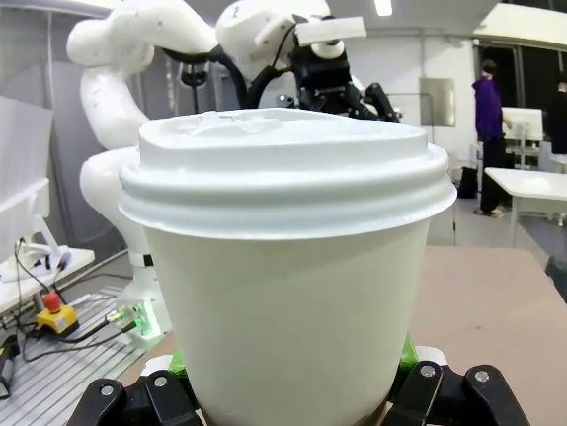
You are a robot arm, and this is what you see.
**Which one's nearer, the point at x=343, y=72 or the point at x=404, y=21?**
point at x=343, y=72

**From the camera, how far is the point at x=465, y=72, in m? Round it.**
5.2

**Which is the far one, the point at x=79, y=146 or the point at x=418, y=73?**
point at x=418, y=73

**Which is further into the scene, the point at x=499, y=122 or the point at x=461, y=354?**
point at x=499, y=122

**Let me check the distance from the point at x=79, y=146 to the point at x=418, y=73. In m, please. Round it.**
5.2

